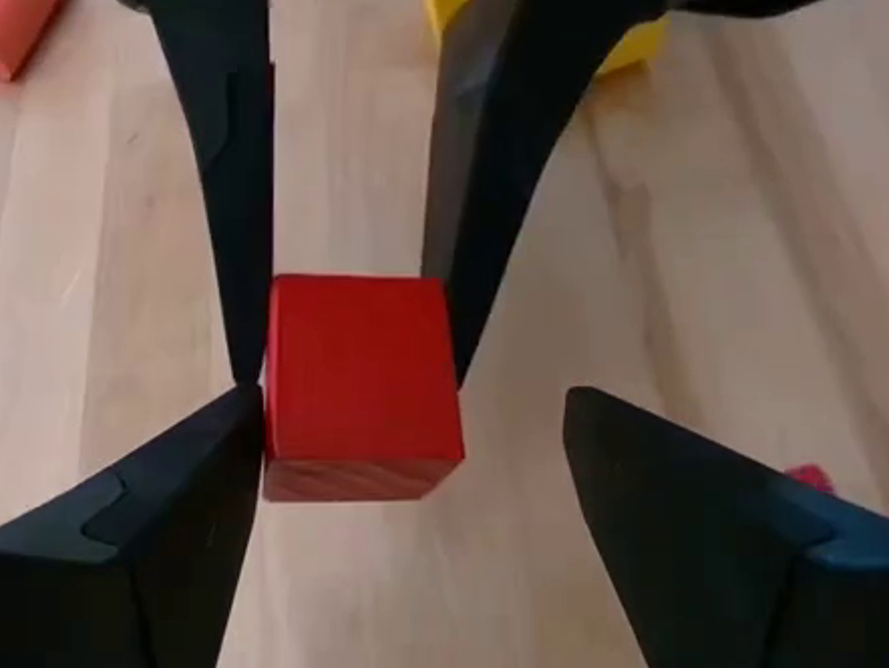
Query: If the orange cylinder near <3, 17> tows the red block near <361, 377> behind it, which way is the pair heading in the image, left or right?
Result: left
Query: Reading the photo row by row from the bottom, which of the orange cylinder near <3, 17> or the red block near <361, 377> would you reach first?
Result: the red block
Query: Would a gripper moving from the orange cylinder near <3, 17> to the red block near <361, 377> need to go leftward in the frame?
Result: no
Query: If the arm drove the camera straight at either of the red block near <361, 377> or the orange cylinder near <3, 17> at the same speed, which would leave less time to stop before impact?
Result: the red block
